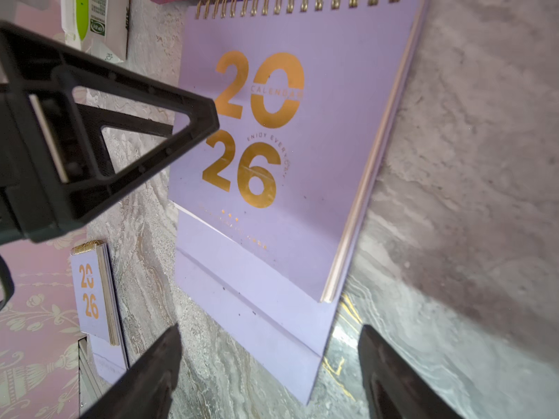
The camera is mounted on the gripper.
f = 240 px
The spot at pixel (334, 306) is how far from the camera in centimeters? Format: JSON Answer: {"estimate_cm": 13.7}
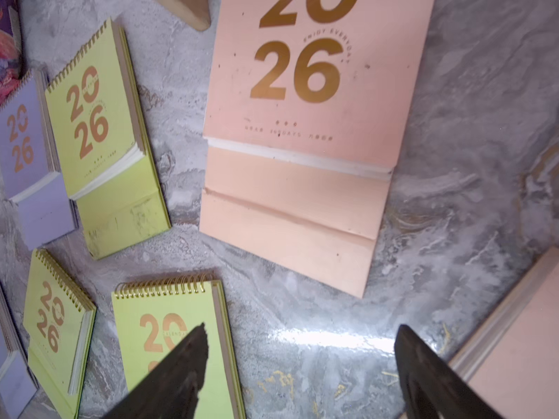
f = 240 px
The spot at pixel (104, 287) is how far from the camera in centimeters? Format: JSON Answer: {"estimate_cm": 31.7}
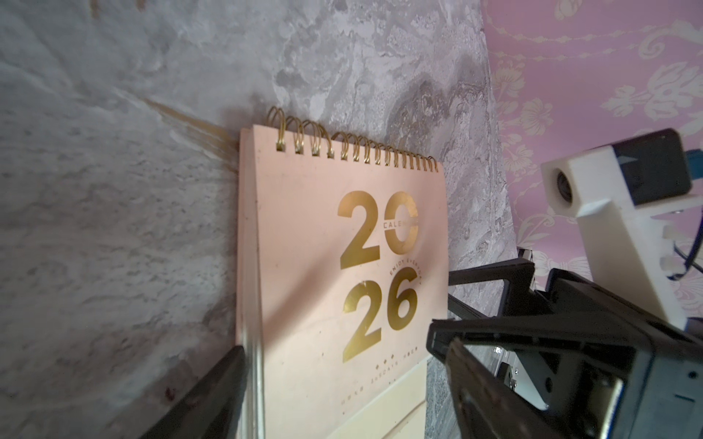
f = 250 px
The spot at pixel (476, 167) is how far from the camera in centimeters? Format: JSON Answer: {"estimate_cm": 27.8}
